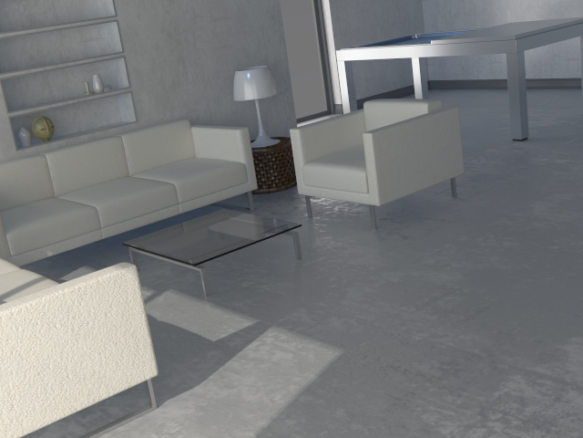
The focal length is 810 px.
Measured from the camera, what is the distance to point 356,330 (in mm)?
3496

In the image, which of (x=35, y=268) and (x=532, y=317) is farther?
(x=35, y=268)

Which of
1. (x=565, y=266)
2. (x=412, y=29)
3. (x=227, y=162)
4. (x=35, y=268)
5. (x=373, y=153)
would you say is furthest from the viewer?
(x=412, y=29)

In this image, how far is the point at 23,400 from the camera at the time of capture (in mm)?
2655

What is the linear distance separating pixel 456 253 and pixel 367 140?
0.88m

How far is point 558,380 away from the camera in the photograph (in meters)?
2.84

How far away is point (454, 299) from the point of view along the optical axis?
3676mm

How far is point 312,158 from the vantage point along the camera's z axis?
5280 mm

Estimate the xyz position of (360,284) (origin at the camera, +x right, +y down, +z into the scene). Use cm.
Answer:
(34, 33, 403)

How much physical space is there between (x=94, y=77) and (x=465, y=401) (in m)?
3.98

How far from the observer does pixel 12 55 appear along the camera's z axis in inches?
217

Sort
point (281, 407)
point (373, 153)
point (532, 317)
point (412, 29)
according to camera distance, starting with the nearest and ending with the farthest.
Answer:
point (281, 407)
point (532, 317)
point (373, 153)
point (412, 29)

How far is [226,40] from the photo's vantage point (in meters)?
6.36

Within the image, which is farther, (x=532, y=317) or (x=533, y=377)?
(x=532, y=317)

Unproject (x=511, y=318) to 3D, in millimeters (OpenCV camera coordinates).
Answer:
(923, 419, 3393)

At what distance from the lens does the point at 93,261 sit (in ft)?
16.7

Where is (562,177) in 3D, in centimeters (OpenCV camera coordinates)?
(181, -28, 543)

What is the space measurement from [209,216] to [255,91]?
4.63 ft

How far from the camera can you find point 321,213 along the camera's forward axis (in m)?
5.40

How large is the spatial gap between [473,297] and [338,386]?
95 cm

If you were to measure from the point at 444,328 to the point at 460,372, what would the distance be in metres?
0.40

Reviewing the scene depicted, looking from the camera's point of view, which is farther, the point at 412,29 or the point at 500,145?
the point at 412,29

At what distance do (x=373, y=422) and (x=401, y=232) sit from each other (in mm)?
2146
